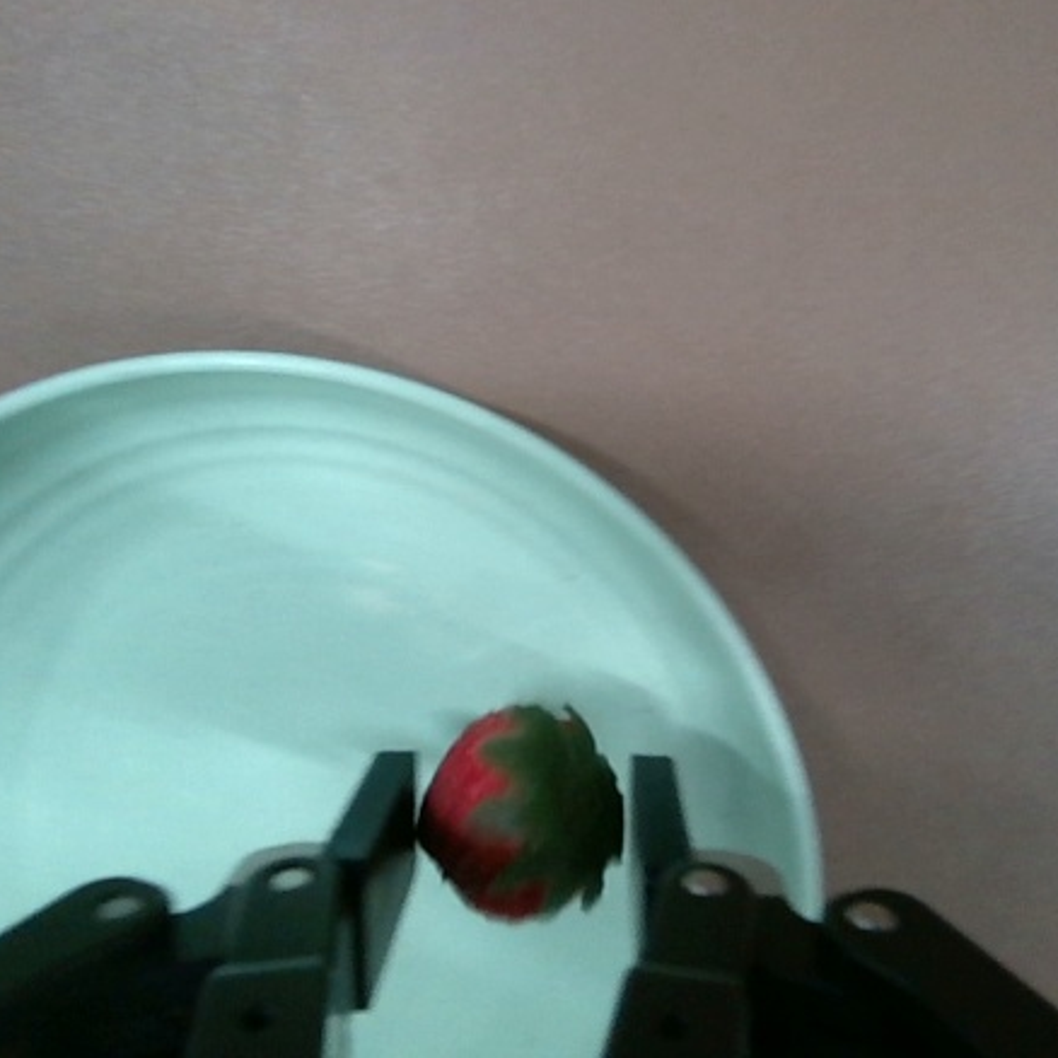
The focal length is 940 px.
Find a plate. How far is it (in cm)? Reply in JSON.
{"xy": [165, 600], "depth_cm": 17.7}
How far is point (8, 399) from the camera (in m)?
0.154
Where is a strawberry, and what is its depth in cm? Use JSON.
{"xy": [518, 812], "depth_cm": 13.6}
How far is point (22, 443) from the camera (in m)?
0.162
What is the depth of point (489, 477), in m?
0.164
